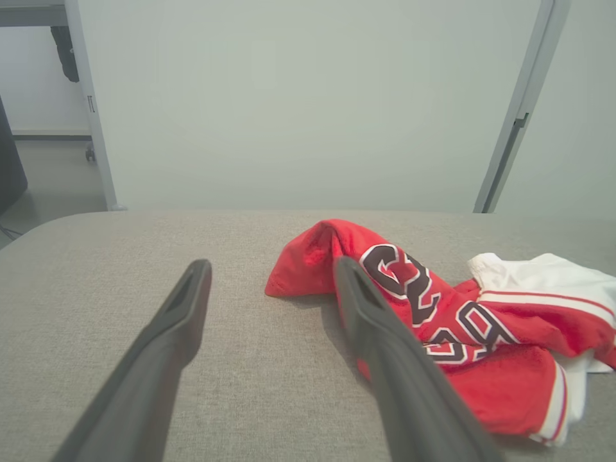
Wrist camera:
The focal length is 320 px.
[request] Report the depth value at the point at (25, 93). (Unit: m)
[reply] Looks like 1.936 meters.
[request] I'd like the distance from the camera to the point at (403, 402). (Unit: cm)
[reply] It's about 6.4 centimeters away.
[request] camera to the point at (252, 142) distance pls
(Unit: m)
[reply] It's about 0.749 meters away.
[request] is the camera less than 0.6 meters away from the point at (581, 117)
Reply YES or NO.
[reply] NO
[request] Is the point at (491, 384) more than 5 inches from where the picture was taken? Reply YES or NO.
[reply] YES
